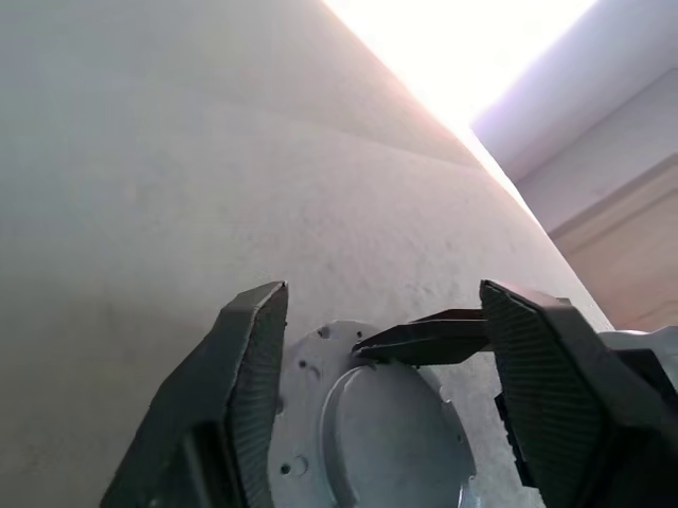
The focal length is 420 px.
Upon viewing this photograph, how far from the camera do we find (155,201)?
188mm

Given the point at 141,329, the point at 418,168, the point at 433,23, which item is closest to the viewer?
the point at 141,329

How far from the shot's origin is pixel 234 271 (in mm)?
196

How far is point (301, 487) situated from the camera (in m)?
0.122

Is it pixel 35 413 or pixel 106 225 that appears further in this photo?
pixel 106 225

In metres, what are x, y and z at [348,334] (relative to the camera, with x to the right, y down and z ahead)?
(0.003, 0.033, 0.173)

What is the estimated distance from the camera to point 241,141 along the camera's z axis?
0.260 metres

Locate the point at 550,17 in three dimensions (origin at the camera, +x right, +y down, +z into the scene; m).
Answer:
(0.527, -0.601, 1.030)

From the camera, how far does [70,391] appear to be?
123 mm

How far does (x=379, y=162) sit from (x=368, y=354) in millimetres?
255

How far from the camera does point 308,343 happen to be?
157 mm

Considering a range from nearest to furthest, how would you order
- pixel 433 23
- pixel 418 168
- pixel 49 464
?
pixel 49 464, pixel 418 168, pixel 433 23

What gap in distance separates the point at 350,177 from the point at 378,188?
0.034 m

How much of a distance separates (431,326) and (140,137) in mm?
165

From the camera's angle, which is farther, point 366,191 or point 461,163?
point 461,163

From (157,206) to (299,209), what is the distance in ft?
0.306

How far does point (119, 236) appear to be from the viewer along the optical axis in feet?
0.540

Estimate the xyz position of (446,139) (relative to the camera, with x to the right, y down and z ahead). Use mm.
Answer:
(153, -169, 596)

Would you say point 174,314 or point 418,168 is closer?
point 174,314

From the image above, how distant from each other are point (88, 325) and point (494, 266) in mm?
378

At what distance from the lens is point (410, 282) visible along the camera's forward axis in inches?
11.64

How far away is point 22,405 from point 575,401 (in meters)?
0.135

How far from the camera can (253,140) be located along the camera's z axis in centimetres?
27.0
